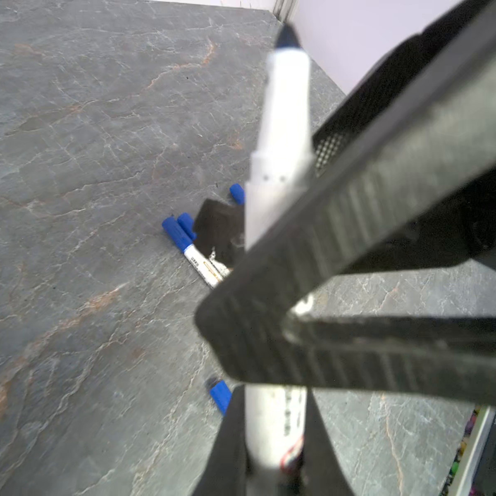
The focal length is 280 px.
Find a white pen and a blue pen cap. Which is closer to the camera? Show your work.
White pen: pixel (269, 419), depth ≈ 6.1 cm
Blue pen cap: pixel (170, 224), depth ≈ 26.4 cm
Compare the depths: 6.1 < 26.4
Answer: white pen
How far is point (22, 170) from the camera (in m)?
0.249
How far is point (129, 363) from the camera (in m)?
0.211
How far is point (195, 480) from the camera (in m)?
0.192
